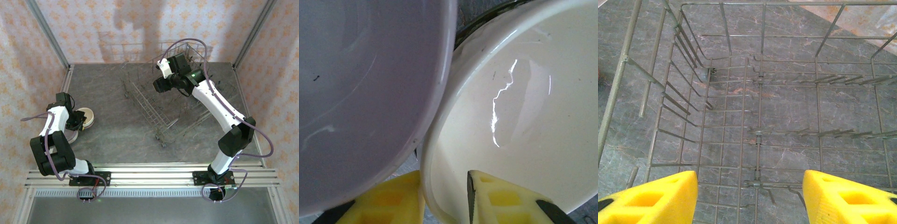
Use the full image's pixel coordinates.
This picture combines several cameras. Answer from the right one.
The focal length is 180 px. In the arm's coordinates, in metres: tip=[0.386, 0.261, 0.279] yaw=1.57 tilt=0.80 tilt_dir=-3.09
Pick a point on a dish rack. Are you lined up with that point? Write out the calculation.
Dish rack: at (758, 135)
Where the gripper would land, going straight down: (756, 176)
Gap right in the picture ≈ 0.005 m
Gap up in the picture ≈ 0.071 m
Picture right, in the arm's axes = (cos(yaw), sin(yaw)) = (cos(1.57), sin(1.57)) = (0.001, 1.000)
Picture up, in the arm's axes = (-sin(yaw), cos(yaw)) = (-1.000, 0.001)
Move = gap right · picture right + gap up · picture up = 0.005 · (0.001, 1.000) + 0.071 · (-1.000, 0.001) = (-0.071, 0.005) m
Target = tip + move = (0.386, 0.261) + (-0.071, 0.005) = (0.315, 0.266) m
Distance to move = √((-0.071)² + 0.005²) = 0.071 m
Lined up (within 0.02 m)? 0.071 ≥ 0.02, so no
